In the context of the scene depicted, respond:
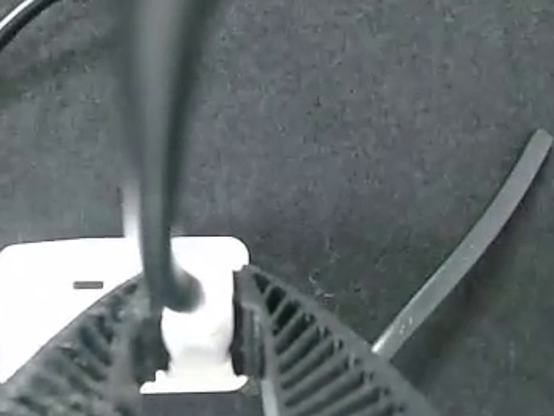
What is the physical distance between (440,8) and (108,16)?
0.07 meters

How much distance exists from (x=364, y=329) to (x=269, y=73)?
59 mm

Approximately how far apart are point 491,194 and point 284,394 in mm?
81

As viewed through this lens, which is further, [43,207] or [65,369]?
[43,207]

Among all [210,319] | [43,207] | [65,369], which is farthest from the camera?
[43,207]

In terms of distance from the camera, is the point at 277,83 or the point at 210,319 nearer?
the point at 210,319

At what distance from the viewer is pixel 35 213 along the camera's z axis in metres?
0.15

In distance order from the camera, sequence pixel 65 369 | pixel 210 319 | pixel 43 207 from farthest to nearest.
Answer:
pixel 43 207
pixel 210 319
pixel 65 369

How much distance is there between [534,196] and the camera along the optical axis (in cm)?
16.1

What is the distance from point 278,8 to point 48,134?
0.189ft

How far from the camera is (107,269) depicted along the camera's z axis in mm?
136

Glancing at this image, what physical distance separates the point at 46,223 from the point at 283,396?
76mm

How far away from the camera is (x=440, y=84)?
162mm

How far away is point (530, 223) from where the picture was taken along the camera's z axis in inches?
6.33

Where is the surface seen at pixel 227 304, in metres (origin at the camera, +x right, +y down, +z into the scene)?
(-0.008, 0.016, 0.123)

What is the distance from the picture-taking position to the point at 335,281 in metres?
0.16

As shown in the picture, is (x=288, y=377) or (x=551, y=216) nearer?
(x=288, y=377)

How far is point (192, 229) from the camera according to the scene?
0.509 feet

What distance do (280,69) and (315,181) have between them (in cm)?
2.6

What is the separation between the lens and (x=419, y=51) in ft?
0.53

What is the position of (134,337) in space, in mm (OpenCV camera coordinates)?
(-22, 20, 110)

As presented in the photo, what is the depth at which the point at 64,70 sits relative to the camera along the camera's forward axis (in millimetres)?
155

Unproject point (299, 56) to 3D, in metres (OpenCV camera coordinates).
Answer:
(0.005, -0.034, 0.160)
